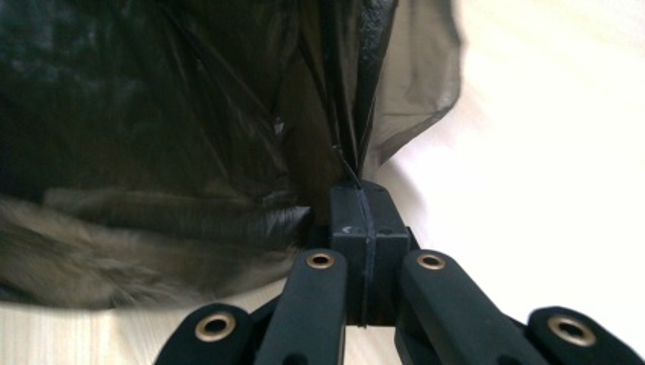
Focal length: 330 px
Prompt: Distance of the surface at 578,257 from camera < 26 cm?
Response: Yep

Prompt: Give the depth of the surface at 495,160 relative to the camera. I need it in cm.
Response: 22.4 cm

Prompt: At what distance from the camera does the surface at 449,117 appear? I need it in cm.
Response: 24.9 cm

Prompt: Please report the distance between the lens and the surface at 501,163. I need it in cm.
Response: 22.3 cm

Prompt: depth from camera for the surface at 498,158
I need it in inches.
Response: 8.9 in

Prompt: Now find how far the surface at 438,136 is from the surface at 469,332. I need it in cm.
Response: 20.7 cm

